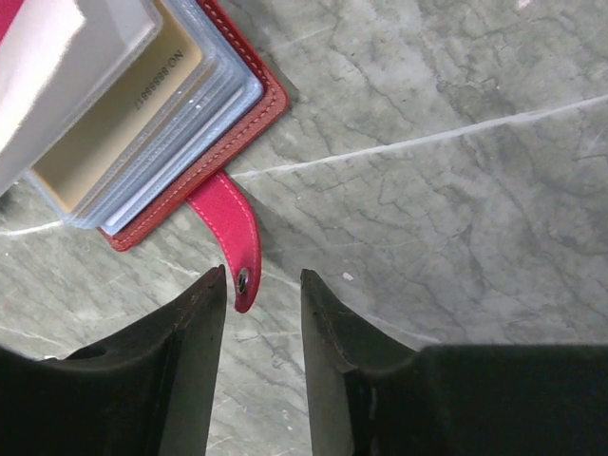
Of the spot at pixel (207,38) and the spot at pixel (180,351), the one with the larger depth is the spot at pixel (207,38).
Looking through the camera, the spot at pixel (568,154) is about 0.136 metres away.
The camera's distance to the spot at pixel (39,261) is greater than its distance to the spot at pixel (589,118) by 0.068 metres.
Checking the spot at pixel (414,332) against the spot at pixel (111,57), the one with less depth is the spot at pixel (111,57).
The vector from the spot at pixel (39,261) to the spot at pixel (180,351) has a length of 0.162 metres.
